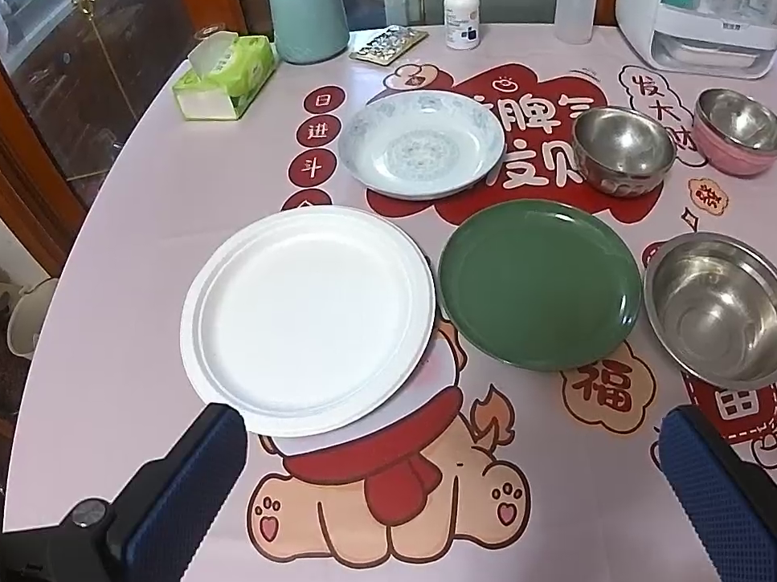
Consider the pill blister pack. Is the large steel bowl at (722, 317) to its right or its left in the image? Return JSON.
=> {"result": "right"}
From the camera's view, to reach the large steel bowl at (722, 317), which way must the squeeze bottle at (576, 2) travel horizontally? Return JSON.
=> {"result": "right"}
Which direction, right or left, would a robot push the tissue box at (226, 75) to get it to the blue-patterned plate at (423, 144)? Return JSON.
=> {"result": "right"}
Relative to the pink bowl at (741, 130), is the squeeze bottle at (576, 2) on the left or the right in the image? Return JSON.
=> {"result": "left"}
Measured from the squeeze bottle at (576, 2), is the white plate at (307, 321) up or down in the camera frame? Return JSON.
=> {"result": "down"}
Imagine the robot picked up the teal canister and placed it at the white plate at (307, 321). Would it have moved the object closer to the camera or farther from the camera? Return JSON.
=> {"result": "closer"}
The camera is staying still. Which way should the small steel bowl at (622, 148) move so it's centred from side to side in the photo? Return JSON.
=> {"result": "left"}
